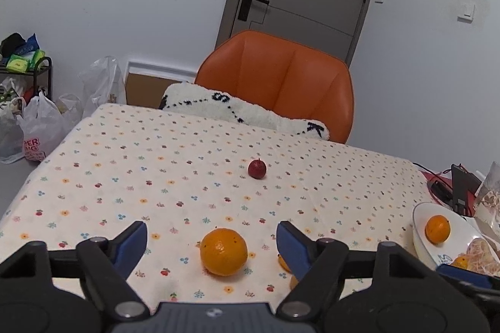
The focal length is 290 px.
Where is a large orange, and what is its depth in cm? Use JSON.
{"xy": [223, 250], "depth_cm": 20.7}
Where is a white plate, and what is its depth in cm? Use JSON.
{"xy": [447, 247], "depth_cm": 29.9}
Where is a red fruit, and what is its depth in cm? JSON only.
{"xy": [257, 168], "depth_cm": 35.8}
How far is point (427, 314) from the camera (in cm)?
4.6
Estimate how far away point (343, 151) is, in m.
0.526
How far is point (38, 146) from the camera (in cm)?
123.0
